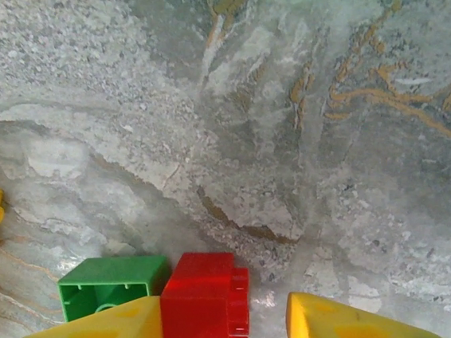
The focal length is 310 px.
Operator: Does the right side of the frame lie nearer to the green lego @ (x=110, y=283) than the left side does?
Robot: No
Operator: Suppose the green lego @ (x=110, y=283) and the red lego @ (x=201, y=315) swapped spots. In the image, which side of the green lego @ (x=110, y=283) would the red lego @ (x=201, y=315) then be on: right or left?
Robot: Left
